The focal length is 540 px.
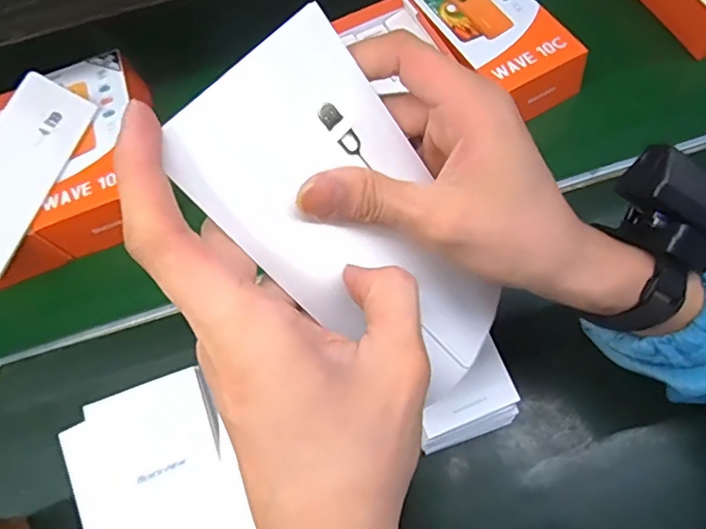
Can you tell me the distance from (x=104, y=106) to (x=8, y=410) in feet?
0.90

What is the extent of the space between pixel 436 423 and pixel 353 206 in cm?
19.2

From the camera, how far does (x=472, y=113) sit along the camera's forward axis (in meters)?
0.21

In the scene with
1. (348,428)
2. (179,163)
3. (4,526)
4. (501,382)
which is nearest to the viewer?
(348,428)

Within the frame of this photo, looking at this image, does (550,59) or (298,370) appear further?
(550,59)

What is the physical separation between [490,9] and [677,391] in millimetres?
391

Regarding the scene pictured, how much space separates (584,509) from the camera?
0.38 metres

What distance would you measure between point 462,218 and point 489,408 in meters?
0.19

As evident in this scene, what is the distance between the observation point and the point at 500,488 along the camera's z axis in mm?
392

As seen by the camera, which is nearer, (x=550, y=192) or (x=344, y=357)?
(x=344, y=357)

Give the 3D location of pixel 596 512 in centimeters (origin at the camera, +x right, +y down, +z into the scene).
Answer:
(17.8, 18.0, 38.1)

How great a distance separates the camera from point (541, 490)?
0.39 metres

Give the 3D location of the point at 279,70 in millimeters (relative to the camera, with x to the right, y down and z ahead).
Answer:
(-26, -72, 204)

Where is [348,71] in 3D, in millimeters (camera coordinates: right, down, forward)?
(0, -78, 216)

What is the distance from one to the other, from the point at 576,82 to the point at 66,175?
475mm

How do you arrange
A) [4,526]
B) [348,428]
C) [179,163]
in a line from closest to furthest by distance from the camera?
[348,428], [179,163], [4,526]

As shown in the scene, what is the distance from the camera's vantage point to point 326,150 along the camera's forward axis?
8.69 inches

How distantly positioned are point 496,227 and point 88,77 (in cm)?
49.9

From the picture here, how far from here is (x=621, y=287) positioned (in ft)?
0.78

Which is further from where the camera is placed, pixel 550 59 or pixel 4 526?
pixel 550 59

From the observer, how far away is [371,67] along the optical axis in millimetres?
216

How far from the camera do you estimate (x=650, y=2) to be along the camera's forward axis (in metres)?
0.52

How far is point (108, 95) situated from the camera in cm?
54.7
